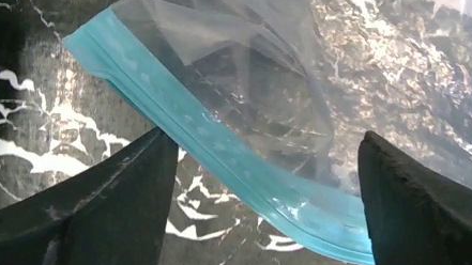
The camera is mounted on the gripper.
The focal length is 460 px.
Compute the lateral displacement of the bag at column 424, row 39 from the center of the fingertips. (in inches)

I need to move sideways to line up with the bag at column 424, row 39, and the move is 2.7 inches to the right.

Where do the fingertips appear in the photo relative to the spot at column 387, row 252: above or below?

In the photo, the fingertips are above the spot at column 387, row 252.

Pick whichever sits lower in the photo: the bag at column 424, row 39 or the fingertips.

The fingertips are lower in the photo.

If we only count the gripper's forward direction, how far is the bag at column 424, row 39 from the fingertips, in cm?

Projected onto the approach axis, the distance from the fingertips to the bag at column 424, row 39 comes to 6.1 centimeters.

